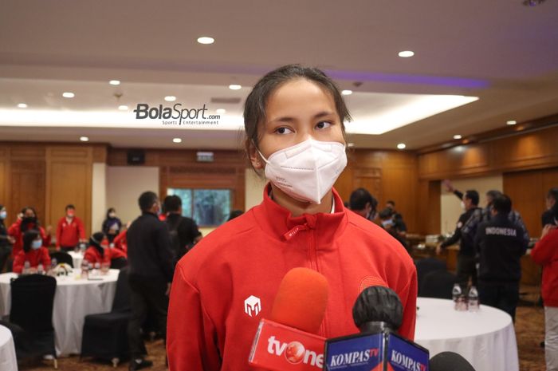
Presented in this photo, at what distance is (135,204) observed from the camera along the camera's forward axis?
14.4m

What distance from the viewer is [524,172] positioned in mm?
11141

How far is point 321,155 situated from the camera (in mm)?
1104

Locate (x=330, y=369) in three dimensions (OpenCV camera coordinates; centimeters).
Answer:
(6, 22, 67)

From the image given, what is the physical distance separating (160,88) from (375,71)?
293 centimetres

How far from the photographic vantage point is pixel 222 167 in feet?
48.9

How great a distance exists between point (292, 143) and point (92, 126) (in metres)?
11.1

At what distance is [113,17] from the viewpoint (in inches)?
197

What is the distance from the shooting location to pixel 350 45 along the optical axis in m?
5.87

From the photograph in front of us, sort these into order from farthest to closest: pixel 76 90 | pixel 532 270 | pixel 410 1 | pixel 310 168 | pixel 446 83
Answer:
pixel 532 270 → pixel 76 90 → pixel 446 83 → pixel 410 1 → pixel 310 168

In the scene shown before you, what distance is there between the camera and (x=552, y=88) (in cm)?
789

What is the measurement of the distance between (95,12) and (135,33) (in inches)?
24.6

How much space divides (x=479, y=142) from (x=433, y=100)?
2.84 meters

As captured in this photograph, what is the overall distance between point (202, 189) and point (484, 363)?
12.0 meters

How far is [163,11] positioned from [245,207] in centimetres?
1027

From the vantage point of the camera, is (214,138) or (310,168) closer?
(310,168)

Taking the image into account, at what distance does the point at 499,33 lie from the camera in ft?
18.0

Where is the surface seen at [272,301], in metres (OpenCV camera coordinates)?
(-0.01, 0.22, 1.07)

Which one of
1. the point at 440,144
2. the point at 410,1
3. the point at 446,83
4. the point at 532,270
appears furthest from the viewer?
the point at 440,144

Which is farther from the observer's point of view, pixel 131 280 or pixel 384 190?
pixel 384 190

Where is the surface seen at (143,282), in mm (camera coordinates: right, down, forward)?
(-1307, 933, 5402)

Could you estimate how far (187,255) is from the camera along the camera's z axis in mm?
1180

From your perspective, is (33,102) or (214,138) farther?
(214,138)
